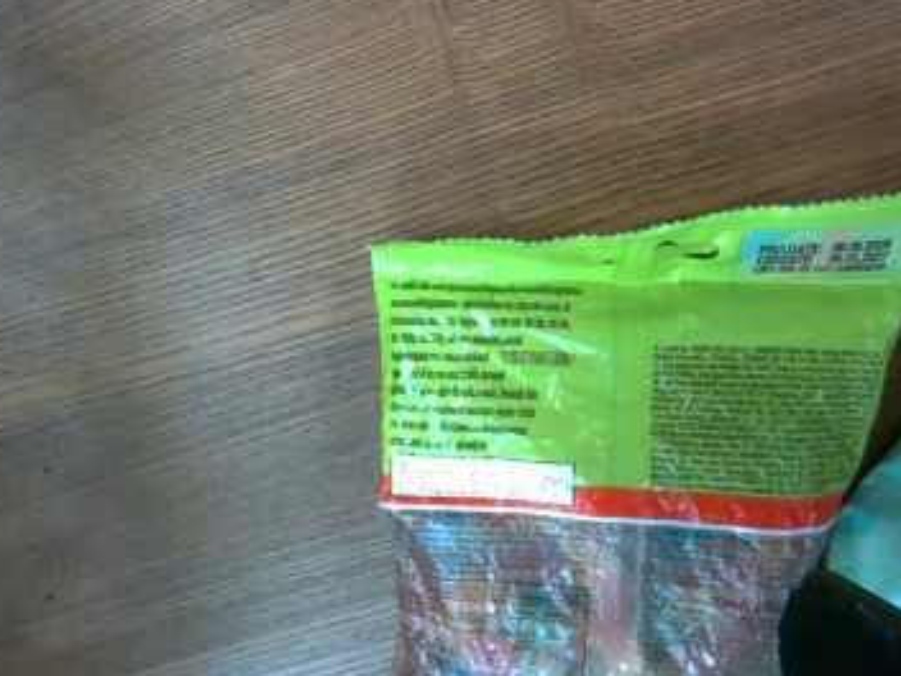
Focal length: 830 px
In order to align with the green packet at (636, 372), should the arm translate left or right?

Right.

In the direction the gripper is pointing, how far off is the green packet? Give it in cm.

12.1 centimeters.

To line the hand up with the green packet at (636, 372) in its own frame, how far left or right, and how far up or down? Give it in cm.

Right: 7.0 centimeters / down: 3.6 centimeters.

